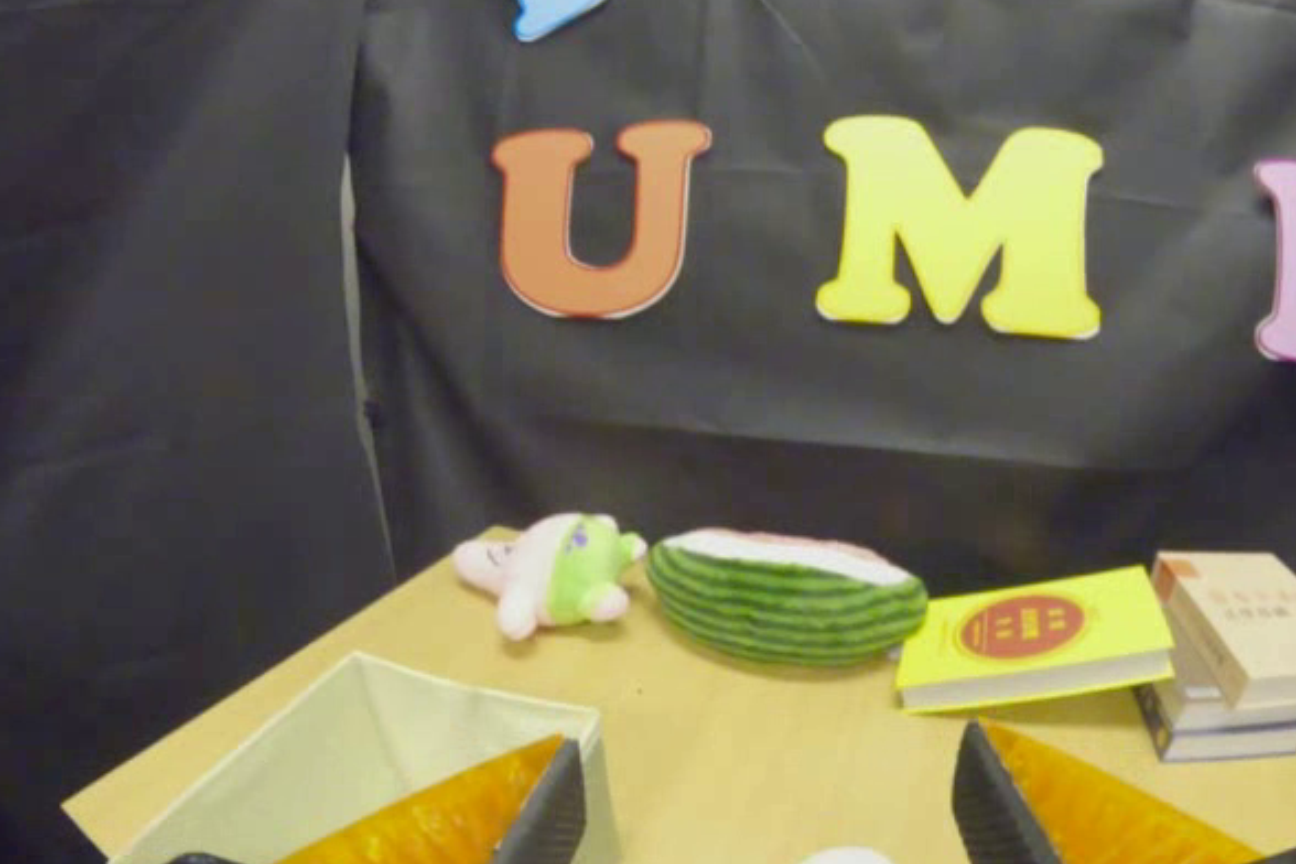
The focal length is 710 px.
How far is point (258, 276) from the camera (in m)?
0.831
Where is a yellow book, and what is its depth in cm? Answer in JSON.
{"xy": [1041, 640], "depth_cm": 63.4}
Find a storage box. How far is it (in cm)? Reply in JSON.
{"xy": [384, 728], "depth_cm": 41.3}
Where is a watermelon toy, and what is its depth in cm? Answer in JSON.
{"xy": [785, 600], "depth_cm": 67.2}
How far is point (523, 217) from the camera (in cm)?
91.7
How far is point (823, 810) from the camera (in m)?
0.509
